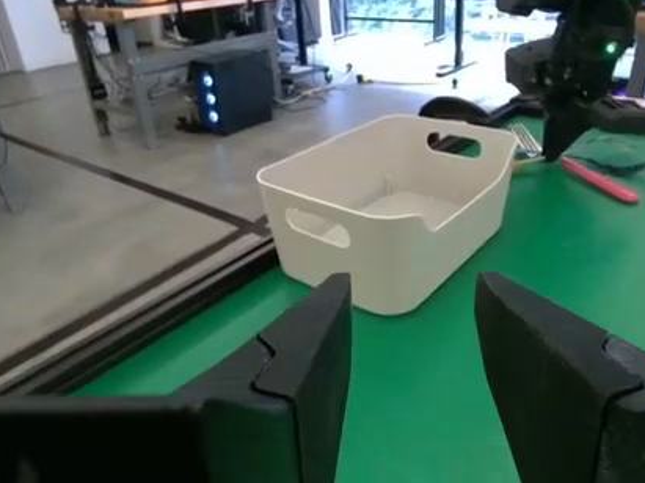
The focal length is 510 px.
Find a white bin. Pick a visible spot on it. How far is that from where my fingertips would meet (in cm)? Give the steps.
Where the fingertips would meet: at (413, 296), depth: about 11.0 cm
White bin: at (411, 234), depth: about 32.1 cm
Ahead = object depth - fingertip depth = 32.1 - 11.0 = 21.1 cm
Right of the fingertips: about 1.9 cm
Down from the fingertips: about -0.2 cm
Distance = sqrt(ahead^2 + right^2 + down^2) = sqrt(21.1^2 + 1.9^2 + (-0.2)^2) = 21.2 cm
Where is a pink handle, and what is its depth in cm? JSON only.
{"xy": [597, 179], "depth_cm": 52.2}
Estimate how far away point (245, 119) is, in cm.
363.5
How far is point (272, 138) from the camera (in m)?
3.412
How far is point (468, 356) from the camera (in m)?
0.315
